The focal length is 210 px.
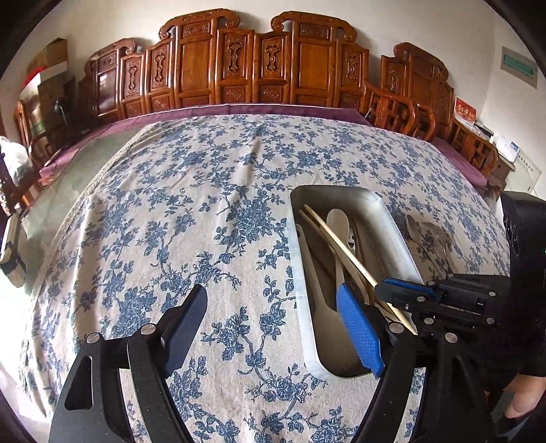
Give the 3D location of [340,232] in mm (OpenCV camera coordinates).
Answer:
(84, 0, 251)

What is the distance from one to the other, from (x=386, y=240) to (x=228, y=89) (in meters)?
1.22

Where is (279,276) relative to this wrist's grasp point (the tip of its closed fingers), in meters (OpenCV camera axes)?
(0.008, 0.014, 0.095)

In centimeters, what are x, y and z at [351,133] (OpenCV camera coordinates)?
(22.6, -28.3, 52.3)

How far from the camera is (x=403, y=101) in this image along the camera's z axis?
645 millimetres

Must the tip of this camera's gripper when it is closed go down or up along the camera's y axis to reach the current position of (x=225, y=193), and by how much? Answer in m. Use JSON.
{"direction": "up", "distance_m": 0.094}

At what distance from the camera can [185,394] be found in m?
0.14

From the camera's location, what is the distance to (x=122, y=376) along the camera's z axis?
131mm

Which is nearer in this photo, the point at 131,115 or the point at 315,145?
the point at 315,145

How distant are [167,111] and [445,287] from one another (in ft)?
4.59

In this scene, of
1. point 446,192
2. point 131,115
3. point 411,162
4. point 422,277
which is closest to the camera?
point 422,277

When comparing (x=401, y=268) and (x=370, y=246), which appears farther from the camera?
(x=370, y=246)

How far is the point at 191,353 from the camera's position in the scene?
16.3cm

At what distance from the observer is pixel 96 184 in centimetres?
33.1

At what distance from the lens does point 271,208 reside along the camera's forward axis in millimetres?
296

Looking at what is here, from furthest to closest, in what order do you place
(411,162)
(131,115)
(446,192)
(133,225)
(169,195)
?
(131,115) > (411,162) > (446,192) > (169,195) > (133,225)

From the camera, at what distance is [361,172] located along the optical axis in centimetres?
38.1

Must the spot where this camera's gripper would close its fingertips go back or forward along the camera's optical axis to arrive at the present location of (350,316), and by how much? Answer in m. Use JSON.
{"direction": "back", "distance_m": 0.034}

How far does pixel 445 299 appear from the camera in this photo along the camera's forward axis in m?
0.13

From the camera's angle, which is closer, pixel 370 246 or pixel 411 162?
pixel 370 246

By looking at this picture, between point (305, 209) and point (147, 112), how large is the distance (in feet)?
4.53

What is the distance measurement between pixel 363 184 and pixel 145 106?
139.7 cm

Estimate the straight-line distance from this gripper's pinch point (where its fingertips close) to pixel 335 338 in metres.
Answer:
0.09

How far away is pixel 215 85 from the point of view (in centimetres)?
97.9

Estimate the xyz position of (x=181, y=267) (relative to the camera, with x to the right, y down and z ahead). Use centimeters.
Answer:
(-10.6, 4.1, 22.4)

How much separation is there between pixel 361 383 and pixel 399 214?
0.27 m

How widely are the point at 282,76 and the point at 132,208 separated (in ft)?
3.73
